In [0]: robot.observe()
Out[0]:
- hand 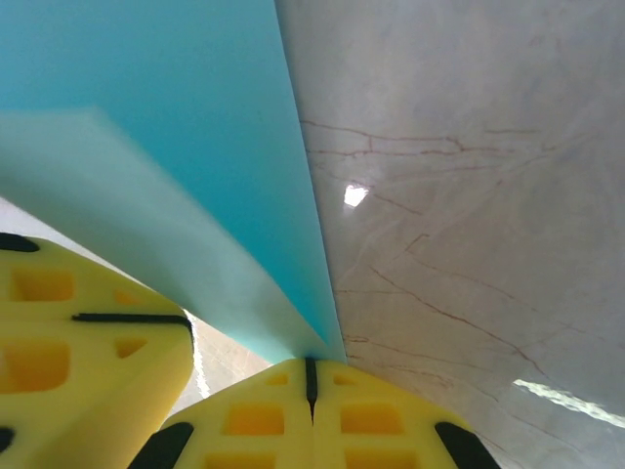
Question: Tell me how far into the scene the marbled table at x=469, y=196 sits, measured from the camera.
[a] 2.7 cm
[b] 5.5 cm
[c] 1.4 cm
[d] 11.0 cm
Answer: [b]

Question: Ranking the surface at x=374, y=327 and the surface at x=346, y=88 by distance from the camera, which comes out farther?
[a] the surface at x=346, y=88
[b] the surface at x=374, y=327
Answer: [b]

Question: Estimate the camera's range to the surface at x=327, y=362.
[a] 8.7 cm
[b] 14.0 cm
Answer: [a]

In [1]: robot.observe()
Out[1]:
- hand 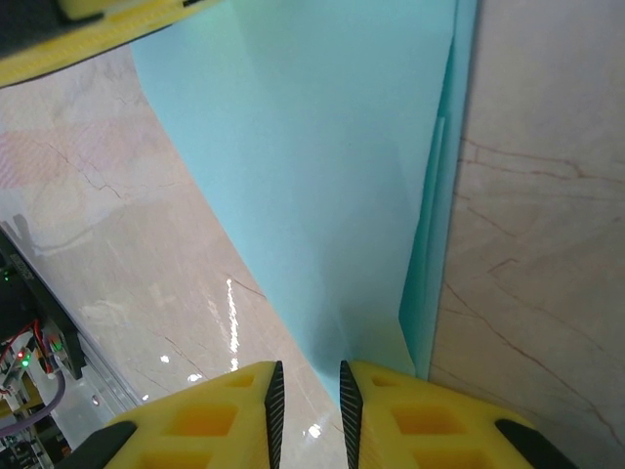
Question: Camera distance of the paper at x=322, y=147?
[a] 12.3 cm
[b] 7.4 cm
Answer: [b]

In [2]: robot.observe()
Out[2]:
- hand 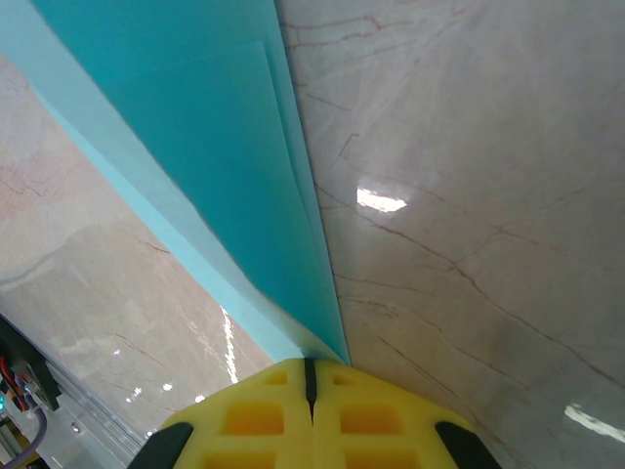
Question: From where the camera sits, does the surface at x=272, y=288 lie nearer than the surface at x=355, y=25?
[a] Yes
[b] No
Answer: [b]

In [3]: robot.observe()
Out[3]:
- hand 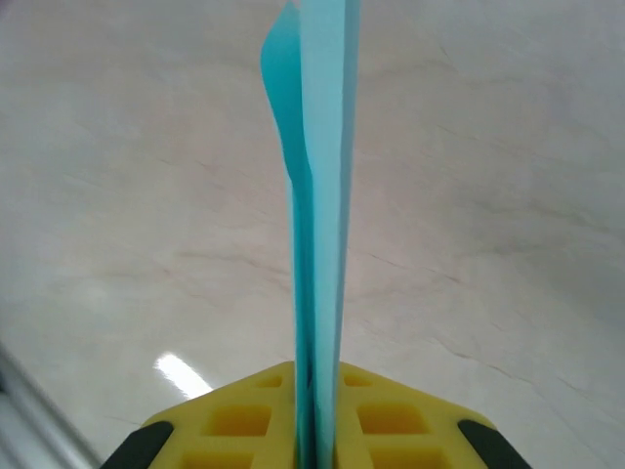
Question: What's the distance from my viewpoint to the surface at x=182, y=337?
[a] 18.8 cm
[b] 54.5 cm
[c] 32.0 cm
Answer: [c]

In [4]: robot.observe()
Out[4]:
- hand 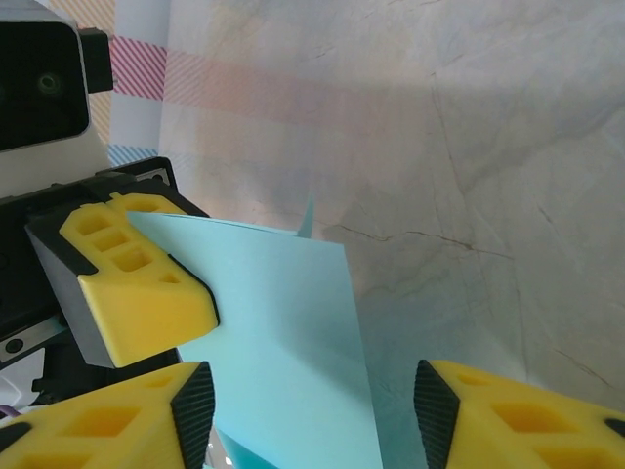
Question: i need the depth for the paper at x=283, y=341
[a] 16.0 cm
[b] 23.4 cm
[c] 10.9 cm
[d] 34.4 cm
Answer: [c]

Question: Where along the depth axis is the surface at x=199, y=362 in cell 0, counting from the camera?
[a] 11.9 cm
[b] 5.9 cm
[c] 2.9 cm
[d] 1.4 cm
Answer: [a]

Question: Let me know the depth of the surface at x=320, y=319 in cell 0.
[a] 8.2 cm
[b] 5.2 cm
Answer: [a]

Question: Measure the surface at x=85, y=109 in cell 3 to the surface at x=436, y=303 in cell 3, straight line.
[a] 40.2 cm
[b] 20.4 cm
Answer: [a]

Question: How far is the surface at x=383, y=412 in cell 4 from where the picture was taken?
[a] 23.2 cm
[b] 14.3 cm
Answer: [b]

